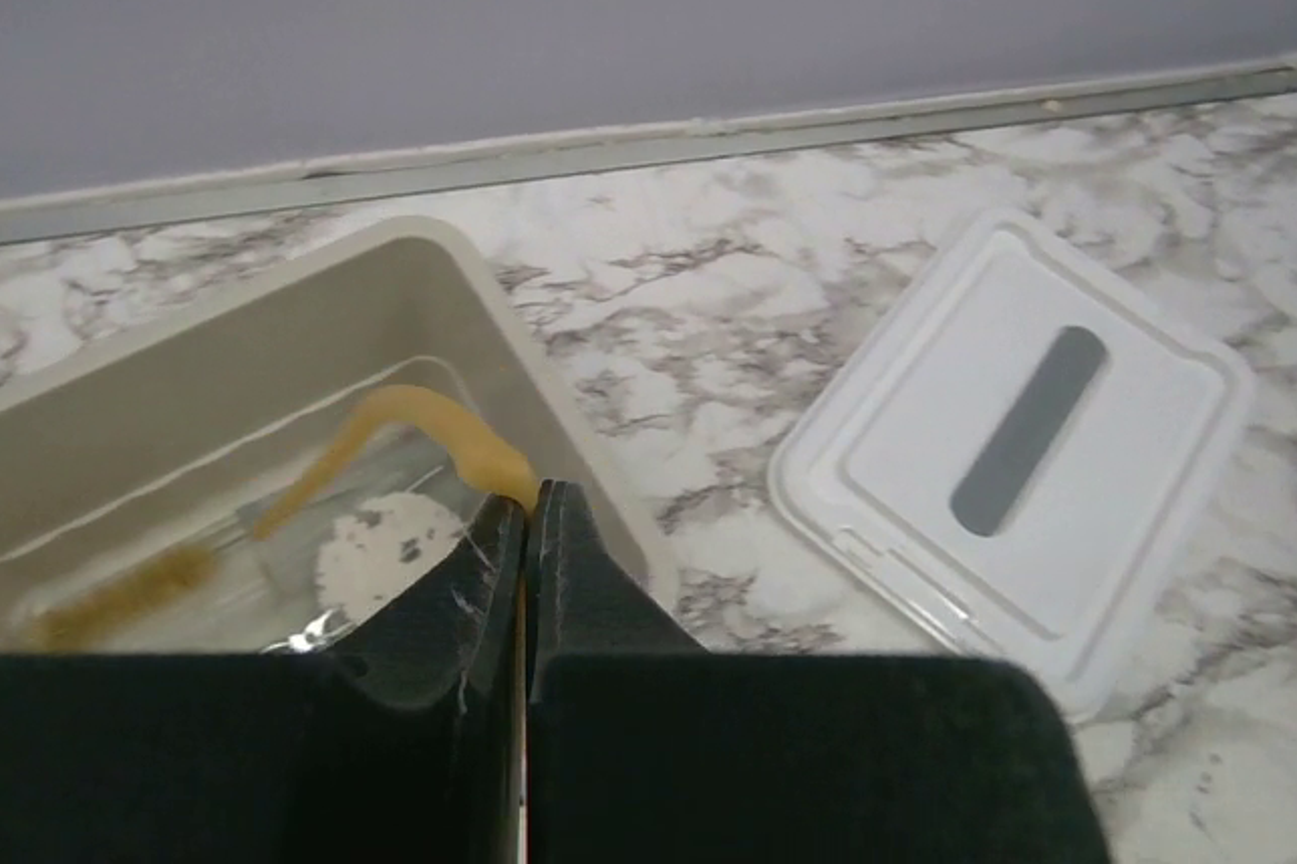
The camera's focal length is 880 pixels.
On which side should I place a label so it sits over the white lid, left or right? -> right
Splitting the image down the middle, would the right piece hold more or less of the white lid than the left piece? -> more
